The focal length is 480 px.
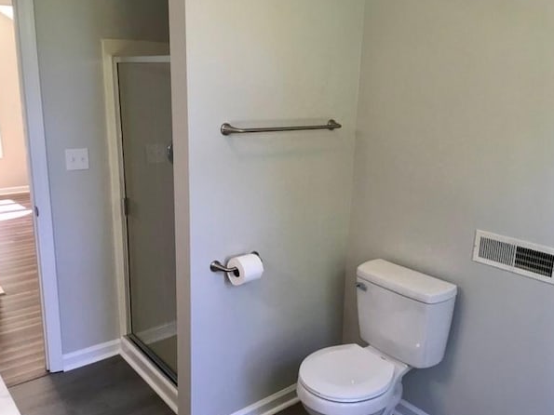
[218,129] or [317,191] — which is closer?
[218,129]

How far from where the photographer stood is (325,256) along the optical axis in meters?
2.42

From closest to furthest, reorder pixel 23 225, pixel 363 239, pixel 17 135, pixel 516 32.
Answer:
pixel 516 32 → pixel 363 239 → pixel 23 225 → pixel 17 135

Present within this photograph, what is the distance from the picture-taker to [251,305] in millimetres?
2148

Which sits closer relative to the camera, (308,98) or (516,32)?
(516,32)

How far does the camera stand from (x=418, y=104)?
6.72 ft

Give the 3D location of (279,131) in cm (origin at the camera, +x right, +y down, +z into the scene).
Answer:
(1, -32, 202)

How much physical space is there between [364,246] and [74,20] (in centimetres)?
181

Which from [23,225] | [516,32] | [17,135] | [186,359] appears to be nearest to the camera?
[516,32]

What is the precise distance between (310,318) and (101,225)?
124cm

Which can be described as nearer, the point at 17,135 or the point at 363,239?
the point at 363,239

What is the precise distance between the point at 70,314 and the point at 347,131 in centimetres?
177

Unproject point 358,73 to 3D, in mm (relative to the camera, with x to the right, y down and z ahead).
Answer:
(390, -640, 2268)

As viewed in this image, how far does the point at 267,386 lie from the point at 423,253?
98cm

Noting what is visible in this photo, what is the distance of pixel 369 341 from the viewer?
2.17 m

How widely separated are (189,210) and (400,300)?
0.94m

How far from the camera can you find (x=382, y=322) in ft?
6.83

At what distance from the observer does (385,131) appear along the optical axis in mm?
2201

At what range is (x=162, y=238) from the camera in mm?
2399

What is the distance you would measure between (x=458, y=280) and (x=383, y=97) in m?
0.88

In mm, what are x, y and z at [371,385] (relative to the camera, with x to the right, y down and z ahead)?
(362, 681, 1824)

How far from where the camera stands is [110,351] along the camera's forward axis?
2774 mm

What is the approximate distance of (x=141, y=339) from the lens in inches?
107
